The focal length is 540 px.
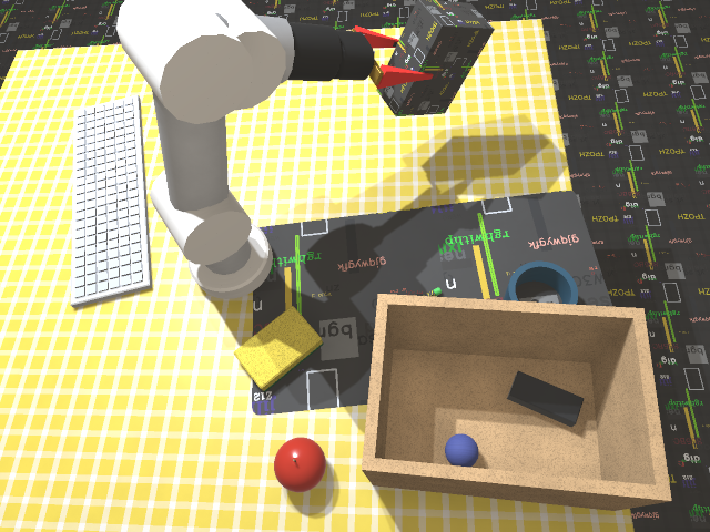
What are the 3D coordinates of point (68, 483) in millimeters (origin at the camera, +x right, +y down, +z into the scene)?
(-397, 302, 749)

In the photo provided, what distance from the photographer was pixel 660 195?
1.897 meters

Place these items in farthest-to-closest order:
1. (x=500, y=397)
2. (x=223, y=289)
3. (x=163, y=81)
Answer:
(x=223, y=289) > (x=500, y=397) > (x=163, y=81)

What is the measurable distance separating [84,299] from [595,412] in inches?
30.66

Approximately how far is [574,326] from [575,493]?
0.618 ft

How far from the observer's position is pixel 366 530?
686mm

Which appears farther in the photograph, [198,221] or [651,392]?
[198,221]

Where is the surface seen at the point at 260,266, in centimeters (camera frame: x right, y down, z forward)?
(-14.7, 0.1, 83.7)

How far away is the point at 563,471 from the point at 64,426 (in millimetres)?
696

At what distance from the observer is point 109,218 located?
931 millimetres

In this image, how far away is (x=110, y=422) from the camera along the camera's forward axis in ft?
2.570

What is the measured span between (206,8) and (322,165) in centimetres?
43.4

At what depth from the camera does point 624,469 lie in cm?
60.9

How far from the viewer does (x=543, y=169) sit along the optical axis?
0.910 meters

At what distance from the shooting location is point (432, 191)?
2.990 ft

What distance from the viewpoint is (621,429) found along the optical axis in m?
0.622

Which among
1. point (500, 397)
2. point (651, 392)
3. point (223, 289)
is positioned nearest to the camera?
point (651, 392)

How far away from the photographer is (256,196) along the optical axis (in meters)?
0.943

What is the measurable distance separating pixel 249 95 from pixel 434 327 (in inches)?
14.35

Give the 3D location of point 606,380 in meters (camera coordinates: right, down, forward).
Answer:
(0.317, 0.145, 0.683)

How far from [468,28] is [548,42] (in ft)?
5.916

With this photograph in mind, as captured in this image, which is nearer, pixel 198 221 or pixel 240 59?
pixel 240 59

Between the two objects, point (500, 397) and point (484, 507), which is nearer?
point (484, 507)
